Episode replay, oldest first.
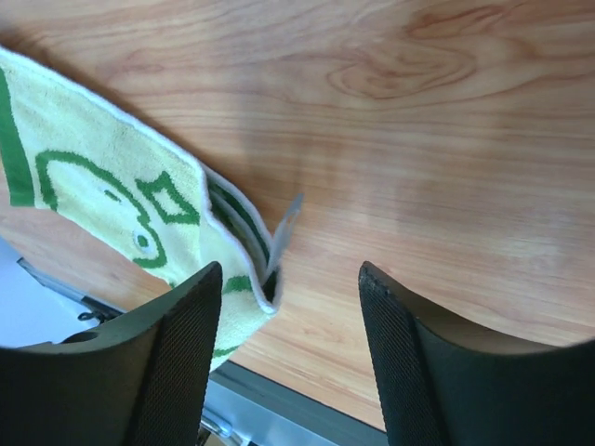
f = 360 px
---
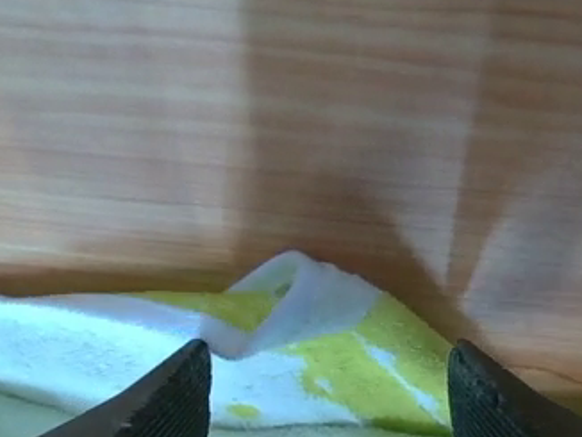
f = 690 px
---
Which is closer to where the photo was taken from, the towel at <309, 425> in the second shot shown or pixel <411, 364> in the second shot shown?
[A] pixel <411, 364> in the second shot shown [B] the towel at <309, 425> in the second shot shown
A
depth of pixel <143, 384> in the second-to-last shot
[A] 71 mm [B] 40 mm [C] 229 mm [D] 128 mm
A
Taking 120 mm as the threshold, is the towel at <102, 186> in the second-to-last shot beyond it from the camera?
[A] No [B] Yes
B
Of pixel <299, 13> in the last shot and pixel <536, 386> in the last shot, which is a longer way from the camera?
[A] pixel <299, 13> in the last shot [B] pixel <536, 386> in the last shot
B
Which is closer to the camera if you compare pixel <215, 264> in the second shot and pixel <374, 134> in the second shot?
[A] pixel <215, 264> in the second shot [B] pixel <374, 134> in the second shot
B
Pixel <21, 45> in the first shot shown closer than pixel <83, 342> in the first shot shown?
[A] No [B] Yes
A
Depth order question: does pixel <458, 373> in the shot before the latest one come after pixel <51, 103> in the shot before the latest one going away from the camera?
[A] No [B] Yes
A
